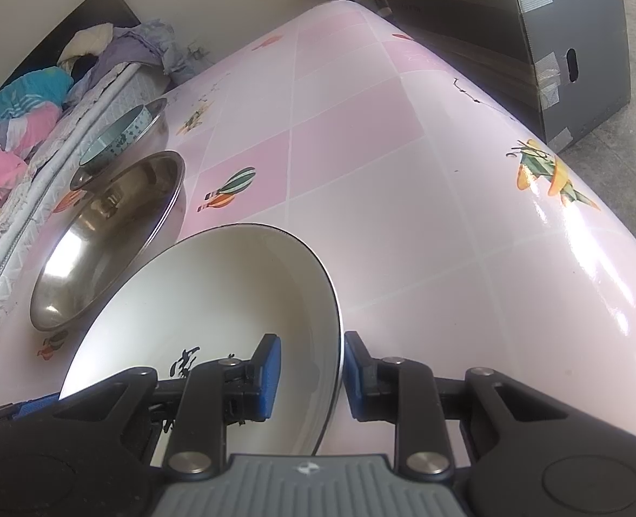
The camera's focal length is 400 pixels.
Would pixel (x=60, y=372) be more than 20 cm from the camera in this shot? yep
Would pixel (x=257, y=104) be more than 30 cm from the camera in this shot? yep
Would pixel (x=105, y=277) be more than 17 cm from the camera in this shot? yep
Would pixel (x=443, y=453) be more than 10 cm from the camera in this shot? nope
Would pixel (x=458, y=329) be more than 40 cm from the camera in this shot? nope
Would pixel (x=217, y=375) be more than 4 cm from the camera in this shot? yep
